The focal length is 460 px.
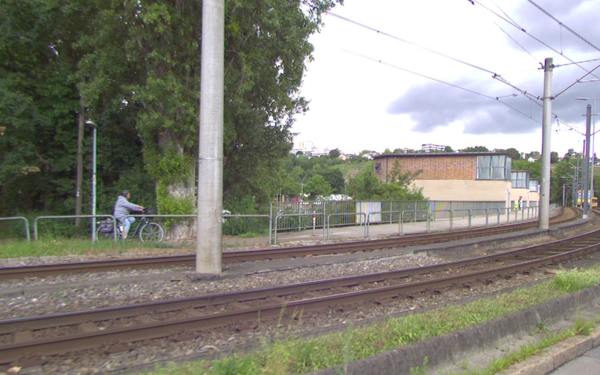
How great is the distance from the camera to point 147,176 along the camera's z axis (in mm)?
18475

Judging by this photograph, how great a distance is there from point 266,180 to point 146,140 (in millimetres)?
16881

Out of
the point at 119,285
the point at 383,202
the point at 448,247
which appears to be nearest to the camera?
the point at 119,285

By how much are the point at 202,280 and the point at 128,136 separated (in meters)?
14.1

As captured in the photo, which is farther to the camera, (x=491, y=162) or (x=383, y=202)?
(x=491, y=162)

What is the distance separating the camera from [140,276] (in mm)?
7461

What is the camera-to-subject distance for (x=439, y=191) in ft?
146

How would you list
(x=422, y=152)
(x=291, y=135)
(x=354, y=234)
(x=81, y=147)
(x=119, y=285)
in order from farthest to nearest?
(x=422, y=152) > (x=291, y=135) > (x=81, y=147) > (x=354, y=234) > (x=119, y=285)

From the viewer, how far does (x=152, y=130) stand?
15.8m

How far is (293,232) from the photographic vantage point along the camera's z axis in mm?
18449

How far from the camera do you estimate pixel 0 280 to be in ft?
25.4

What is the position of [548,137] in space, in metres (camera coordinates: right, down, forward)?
(10.21, -1.99, 18.46)

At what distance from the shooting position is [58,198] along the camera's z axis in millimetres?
20337

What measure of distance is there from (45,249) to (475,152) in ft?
129

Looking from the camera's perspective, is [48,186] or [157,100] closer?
[157,100]

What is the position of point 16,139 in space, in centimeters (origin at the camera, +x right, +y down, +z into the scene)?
(-991, -160, 1693)

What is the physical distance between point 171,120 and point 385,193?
1321 centimetres

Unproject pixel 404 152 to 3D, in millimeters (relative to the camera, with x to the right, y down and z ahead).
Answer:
(10835, -3502, 47234)

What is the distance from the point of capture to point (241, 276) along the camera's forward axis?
8.07 metres

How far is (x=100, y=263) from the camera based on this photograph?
33.1 ft

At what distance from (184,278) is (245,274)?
1.12m

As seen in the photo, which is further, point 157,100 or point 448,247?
point 157,100

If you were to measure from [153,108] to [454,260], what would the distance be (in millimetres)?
10724
